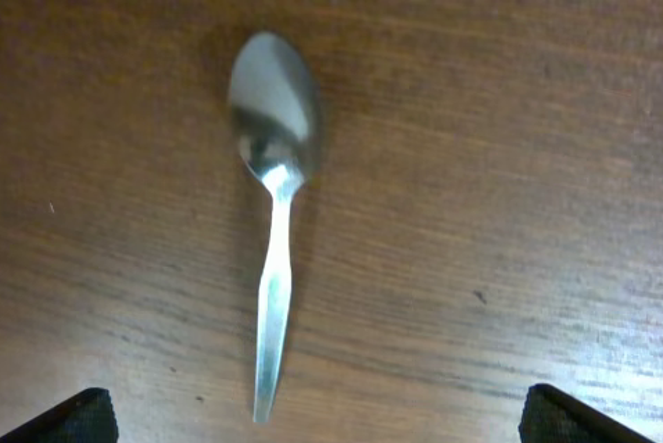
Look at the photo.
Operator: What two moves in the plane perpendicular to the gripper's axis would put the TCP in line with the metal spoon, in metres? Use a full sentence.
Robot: Before approaching the metal spoon, the arm must first move 0.013 meters to the left and 0.056 meters up.
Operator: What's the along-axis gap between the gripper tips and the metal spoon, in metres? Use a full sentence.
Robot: The gripper's remaining advance to be level with the metal spoon is 0.064 meters.
